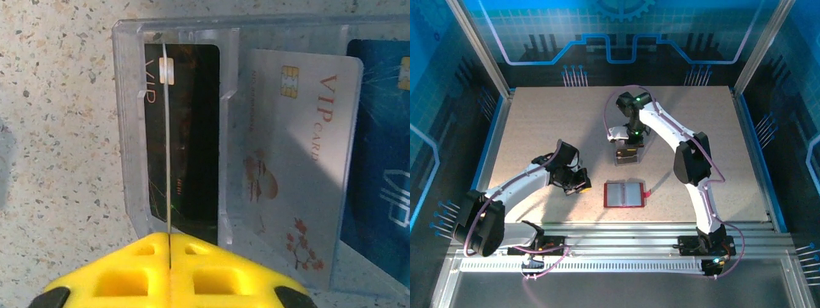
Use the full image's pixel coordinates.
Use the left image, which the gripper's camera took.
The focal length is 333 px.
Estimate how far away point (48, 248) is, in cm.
20.0
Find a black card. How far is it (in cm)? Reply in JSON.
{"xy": [190, 141], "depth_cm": 13.6}
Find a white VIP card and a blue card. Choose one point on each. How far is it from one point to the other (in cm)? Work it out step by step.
White VIP card: pixel (296, 166), depth ≈ 12.7 cm
Blue card: pixel (393, 166), depth ≈ 11.8 cm
Difference in the image plane ≈ 3.2 cm
Depth difference = 12.7 - 11.8 = 0.9 cm
Total distance = √(difference in the image plane² + depth difference²) = √(3.2² + 0.9²) = 3.3 cm
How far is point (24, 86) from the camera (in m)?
0.171
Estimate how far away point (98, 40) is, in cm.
16.3
